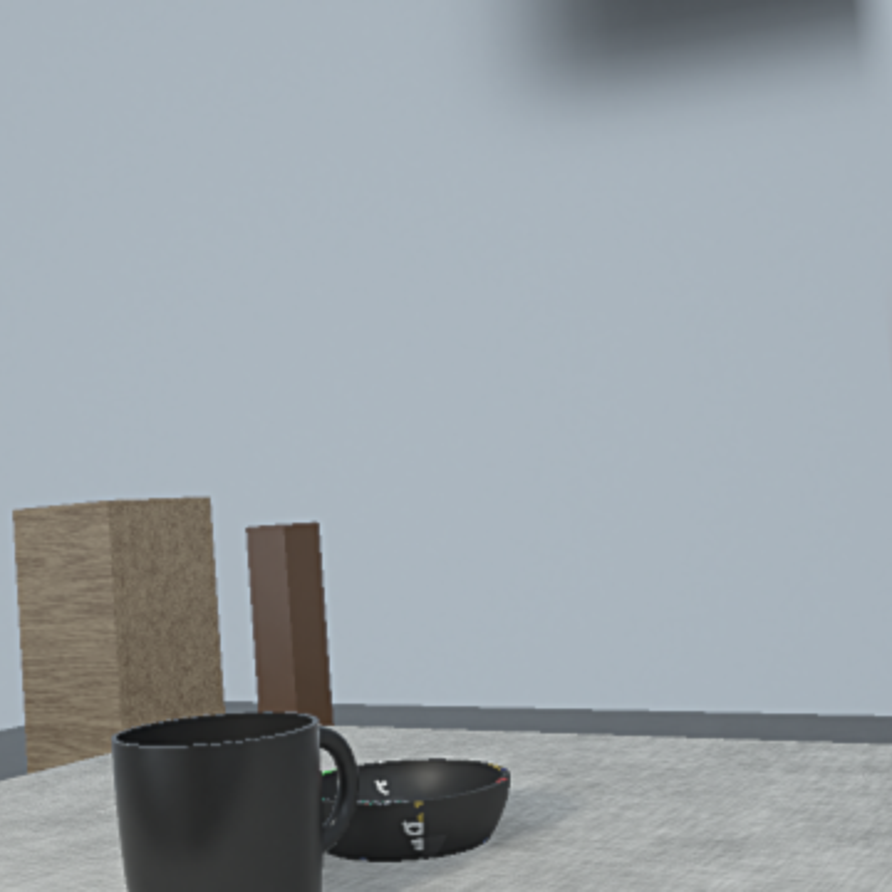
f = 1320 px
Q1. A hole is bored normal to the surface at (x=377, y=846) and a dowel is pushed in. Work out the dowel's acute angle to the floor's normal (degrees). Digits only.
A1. 61

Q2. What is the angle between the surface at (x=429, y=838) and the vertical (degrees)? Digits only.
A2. 27

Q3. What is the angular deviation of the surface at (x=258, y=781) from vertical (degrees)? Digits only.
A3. 1

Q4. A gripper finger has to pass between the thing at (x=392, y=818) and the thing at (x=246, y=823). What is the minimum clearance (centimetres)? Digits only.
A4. 0.9

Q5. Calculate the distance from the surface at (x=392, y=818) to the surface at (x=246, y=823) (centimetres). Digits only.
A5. 12.2

